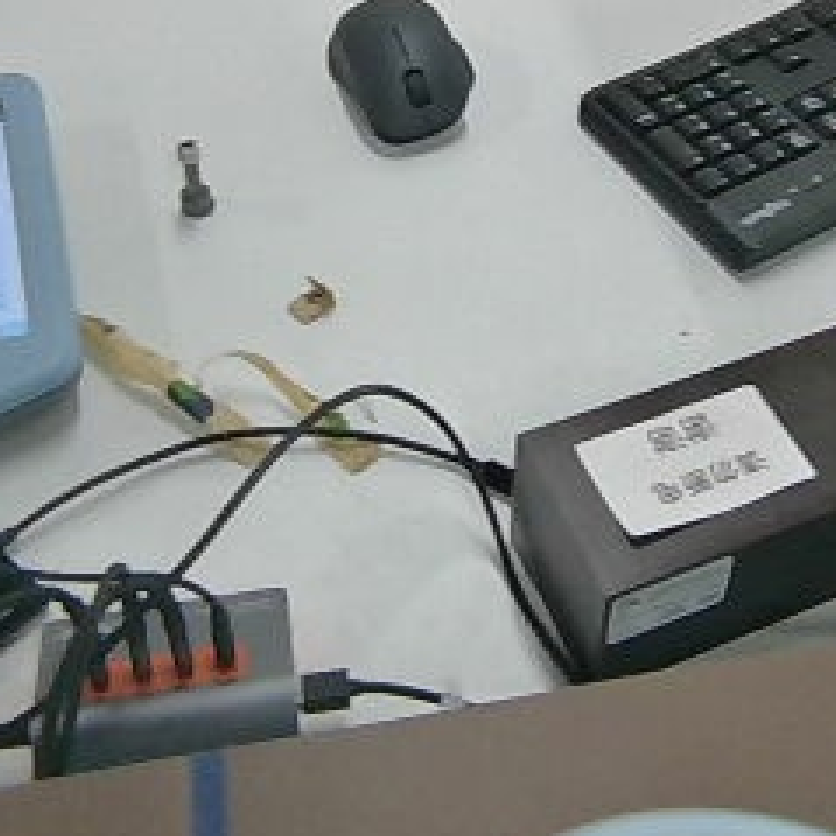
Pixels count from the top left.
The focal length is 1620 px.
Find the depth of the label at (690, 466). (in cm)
Depth: 61.7 centimeters.
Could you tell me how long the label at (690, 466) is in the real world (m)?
Looks like 0.078 meters.
